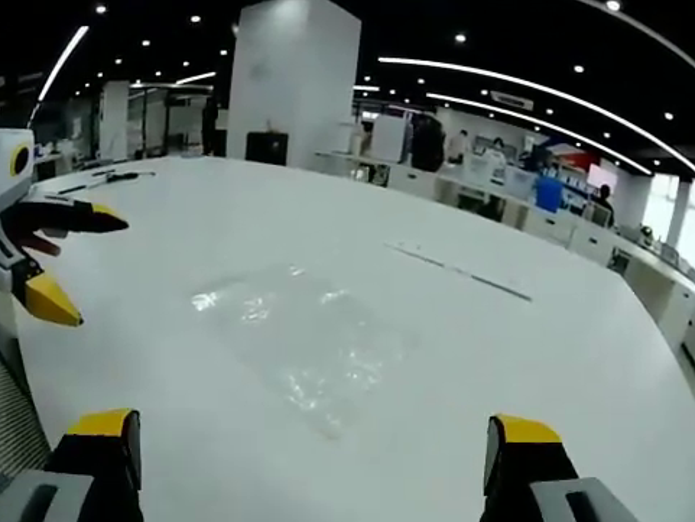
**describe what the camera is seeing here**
A wrist-camera view of a white table with a clear plastic bag and a thin strip on it, black and yellow gripper fingers at the edges, and an open office with people in the background.

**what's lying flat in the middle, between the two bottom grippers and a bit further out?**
It's a clear plastic bag.

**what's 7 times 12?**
84

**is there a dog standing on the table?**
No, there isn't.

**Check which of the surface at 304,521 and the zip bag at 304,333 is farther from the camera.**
The zip bag at 304,333.

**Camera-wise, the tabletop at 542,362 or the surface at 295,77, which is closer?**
The tabletop at 542,362.

